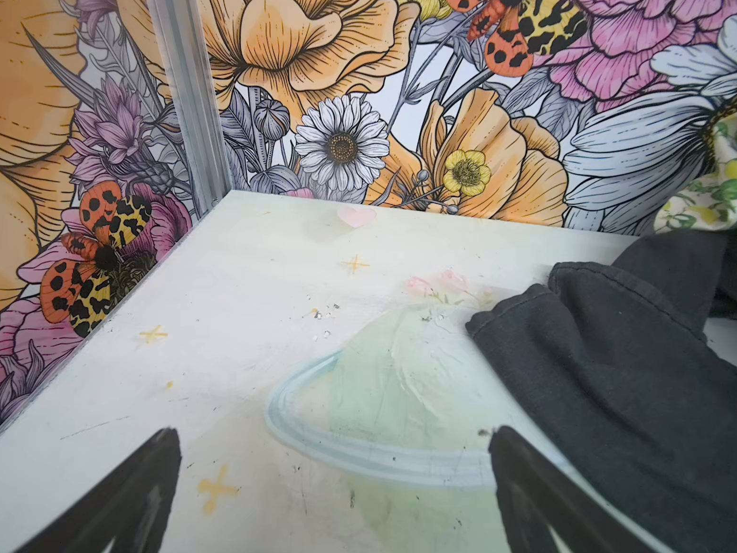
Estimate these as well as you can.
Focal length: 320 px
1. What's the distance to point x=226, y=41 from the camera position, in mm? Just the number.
366
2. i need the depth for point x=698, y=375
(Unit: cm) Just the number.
25.2
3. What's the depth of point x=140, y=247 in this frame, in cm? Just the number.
35.2
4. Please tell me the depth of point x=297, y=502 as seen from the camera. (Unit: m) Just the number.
0.183
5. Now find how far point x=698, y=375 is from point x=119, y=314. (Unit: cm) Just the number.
45.2
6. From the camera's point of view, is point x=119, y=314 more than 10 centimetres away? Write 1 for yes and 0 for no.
1
